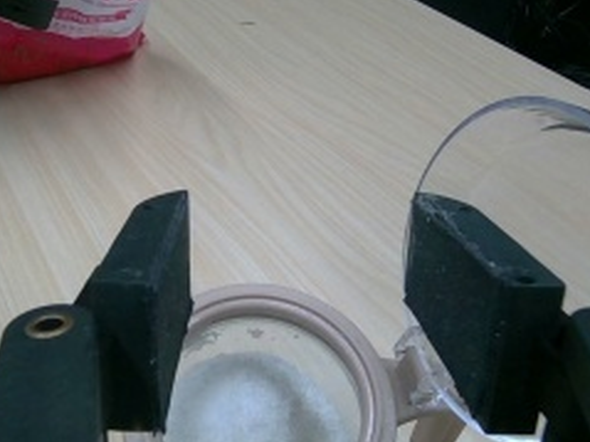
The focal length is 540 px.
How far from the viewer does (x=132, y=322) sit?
71 mm

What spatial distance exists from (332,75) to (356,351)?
0.355 m

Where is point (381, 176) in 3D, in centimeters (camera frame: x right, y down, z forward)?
(6.0, -3.2, 38.5)

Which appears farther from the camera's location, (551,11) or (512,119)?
(551,11)

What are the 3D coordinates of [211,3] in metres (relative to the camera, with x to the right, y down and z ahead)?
(-0.090, -0.234, 0.562)

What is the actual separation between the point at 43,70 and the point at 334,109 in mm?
239

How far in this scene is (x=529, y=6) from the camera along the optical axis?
1731 mm

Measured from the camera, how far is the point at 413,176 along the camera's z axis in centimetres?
39.0

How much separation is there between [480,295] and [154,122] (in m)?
0.357

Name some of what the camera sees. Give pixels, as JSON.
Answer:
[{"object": "lid", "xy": [581, 201]}]

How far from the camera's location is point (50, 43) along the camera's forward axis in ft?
1.284

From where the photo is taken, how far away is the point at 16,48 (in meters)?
0.382

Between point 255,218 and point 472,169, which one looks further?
point 255,218

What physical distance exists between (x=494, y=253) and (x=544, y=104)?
6.2 centimetres

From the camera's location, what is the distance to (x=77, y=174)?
34.7cm

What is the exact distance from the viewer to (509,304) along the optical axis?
73 millimetres

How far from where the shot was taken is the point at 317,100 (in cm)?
44.6

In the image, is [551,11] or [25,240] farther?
[551,11]
